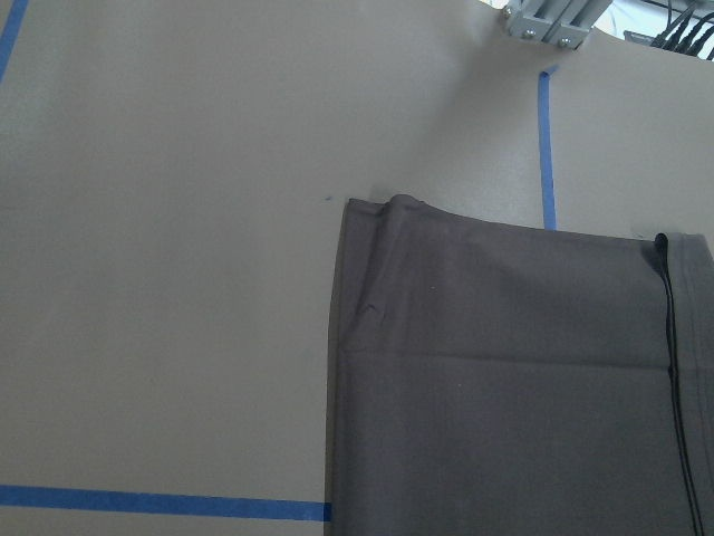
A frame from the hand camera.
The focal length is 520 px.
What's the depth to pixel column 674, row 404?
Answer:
The camera is 36.5 cm from pixel column 674, row 404.
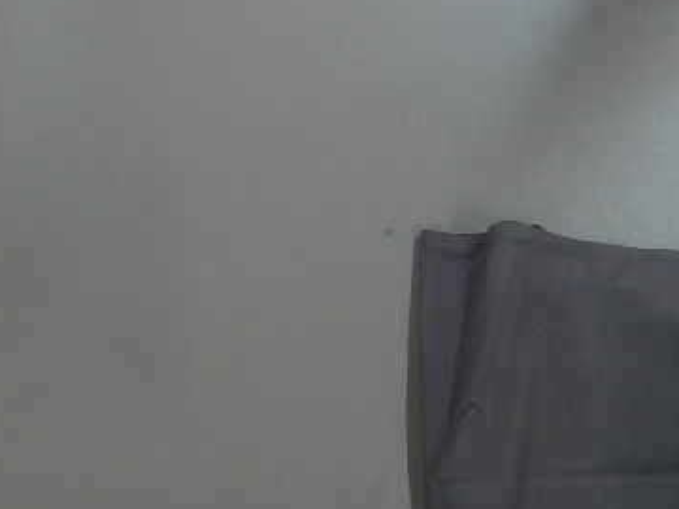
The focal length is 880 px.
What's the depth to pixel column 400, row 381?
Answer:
The camera is 36.1 cm from pixel column 400, row 381.
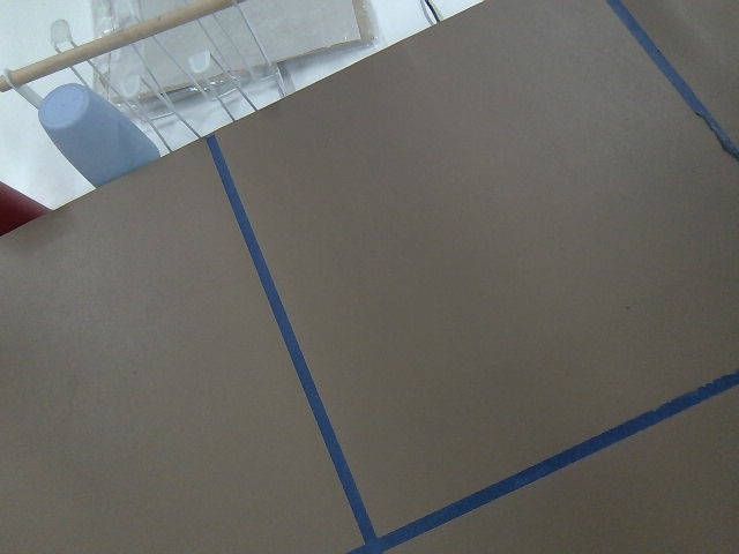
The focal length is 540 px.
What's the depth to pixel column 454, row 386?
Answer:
The camera is 42.8 cm from pixel column 454, row 386.
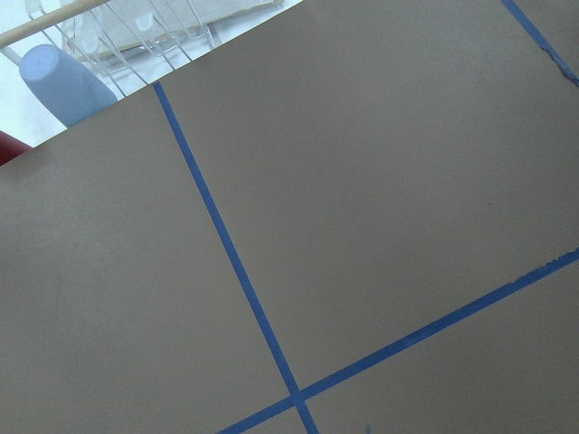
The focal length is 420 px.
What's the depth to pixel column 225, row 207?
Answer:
The camera is 46.8 cm from pixel column 225, row 207.
